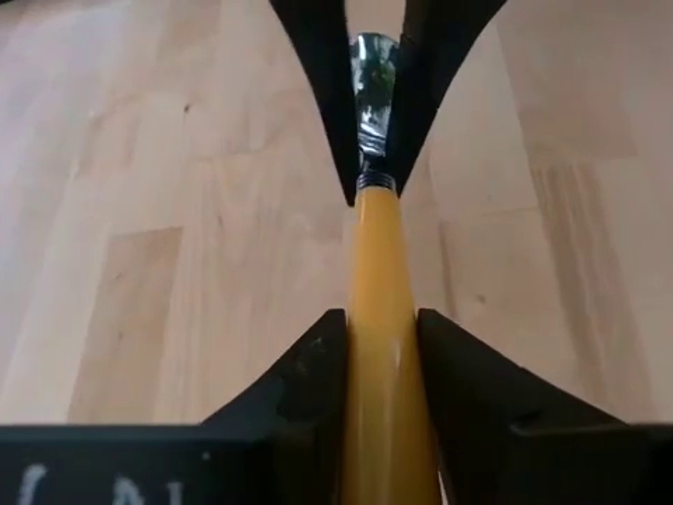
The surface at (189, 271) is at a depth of 9.4 inches.
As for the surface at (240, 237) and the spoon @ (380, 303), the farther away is the surface at (240, 237).
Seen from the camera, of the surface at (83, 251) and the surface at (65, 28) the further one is the surface at (65, 28).
